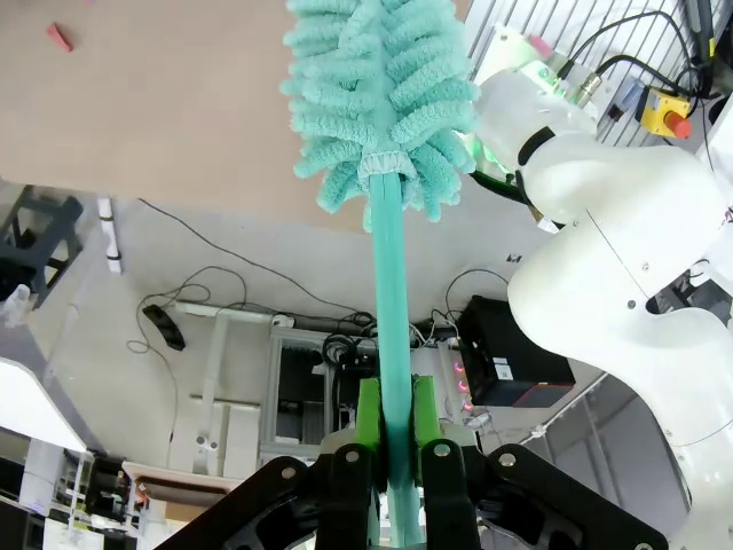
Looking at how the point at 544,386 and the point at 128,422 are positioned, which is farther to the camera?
the point at 128,422

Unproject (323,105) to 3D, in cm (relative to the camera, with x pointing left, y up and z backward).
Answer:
(1.5, 5.5, -12.3)

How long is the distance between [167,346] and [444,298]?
157.7 centimetres

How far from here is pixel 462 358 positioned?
200.4 centimetres

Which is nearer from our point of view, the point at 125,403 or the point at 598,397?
the point at 125,403

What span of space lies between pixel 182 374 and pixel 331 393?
1.187 meters

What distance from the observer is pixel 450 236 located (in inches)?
67.94

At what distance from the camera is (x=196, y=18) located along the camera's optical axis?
350 mm

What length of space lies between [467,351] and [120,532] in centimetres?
520.5

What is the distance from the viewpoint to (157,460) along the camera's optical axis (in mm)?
3666

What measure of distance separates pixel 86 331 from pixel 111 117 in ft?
7.291

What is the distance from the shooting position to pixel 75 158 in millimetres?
441

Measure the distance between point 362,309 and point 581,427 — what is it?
2.444 meters

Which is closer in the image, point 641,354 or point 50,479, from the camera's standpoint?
point 641,354

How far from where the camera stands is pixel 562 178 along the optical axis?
0.404m

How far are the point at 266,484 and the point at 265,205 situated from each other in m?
0.485

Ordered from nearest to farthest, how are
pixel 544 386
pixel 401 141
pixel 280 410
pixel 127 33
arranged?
pixel 401 141
pixel 127 33
pixel 544 386
pixel 280 410

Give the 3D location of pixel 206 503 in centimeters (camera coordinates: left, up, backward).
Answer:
(71.6, -96.3, -152.9)

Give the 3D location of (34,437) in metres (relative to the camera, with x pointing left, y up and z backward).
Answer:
(1.335, -0.616, -1.169)

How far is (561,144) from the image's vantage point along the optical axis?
16.23 inches

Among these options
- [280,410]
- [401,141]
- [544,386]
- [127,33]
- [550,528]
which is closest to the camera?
[550,528]

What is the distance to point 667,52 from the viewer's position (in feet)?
1.640

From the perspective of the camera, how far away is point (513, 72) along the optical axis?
20.96 inches
